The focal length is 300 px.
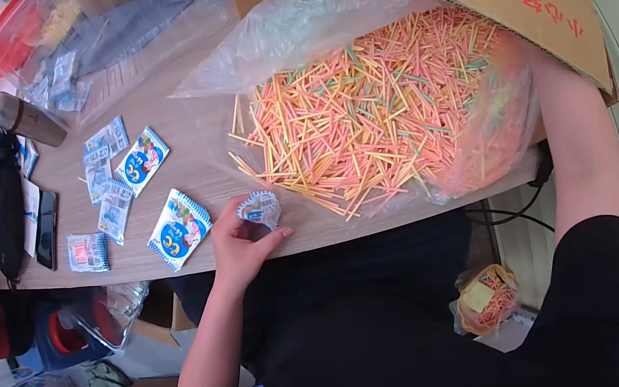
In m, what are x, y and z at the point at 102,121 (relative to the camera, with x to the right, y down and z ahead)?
(-0.393, -0.124, 0.458)

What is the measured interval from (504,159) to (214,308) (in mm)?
499

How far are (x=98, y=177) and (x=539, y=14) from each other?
0.69 metres

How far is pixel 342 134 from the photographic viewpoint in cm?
43.0

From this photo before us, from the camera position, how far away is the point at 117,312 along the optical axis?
794mm

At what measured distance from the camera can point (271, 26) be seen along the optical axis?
0.32 meters

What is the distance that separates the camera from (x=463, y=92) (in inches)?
16.44

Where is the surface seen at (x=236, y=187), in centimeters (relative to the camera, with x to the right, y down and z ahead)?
(-10.9, -0.9, 44.3)

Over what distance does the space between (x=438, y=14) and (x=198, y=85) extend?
40.0 cm

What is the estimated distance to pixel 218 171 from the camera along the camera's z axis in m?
0.44

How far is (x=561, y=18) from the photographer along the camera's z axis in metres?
0.20

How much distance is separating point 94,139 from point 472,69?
691 mm

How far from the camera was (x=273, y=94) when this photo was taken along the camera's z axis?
0.43 metres

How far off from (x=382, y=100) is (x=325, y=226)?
0.663ft

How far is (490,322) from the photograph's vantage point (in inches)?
35.14

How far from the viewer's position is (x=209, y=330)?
1.245ft

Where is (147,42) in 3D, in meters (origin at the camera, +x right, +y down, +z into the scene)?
(-0.320, -0.282, 0.467)
